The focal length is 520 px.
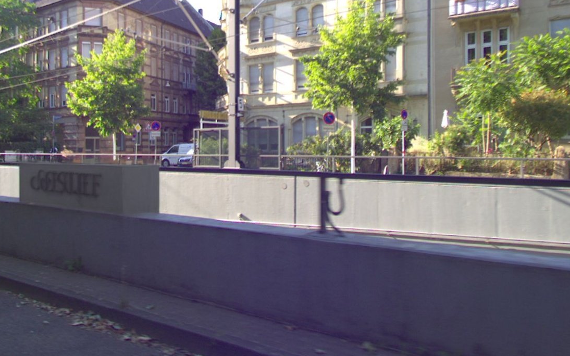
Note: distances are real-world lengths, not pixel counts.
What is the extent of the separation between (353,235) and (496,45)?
20.4 m

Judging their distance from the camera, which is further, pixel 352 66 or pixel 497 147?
pixel 497 147

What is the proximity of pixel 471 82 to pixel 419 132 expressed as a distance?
620cm

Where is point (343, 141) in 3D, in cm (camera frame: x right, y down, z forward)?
(289, -185, 2695)

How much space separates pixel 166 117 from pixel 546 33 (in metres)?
41.4

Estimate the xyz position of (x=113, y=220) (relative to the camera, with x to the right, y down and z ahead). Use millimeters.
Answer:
(-5678, 1400, 16842)

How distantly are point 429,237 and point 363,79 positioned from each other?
11.1 meters

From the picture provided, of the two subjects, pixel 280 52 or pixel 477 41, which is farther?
pixel 280 52

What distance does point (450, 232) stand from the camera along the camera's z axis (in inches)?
440

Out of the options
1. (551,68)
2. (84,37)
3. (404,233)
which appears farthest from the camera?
(84,37)

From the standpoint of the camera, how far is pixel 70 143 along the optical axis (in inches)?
1911

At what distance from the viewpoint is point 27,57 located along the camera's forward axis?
52378 millimetres

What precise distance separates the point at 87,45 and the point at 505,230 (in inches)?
1770

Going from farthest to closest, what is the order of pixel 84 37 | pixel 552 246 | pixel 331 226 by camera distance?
pixel 84 37 → pixel 331 226 → pixel 552 246

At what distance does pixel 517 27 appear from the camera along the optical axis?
90.8ft

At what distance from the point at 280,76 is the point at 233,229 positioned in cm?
2285

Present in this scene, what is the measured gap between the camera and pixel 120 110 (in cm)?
3011

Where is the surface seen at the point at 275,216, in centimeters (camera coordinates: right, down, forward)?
(-27, 95, 1341)

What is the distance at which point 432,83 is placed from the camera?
30162 millimetres

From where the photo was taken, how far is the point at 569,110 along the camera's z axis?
22.1m

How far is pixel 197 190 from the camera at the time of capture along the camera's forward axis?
48.5ft

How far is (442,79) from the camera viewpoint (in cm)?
2993

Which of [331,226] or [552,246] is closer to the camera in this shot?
[552,246]
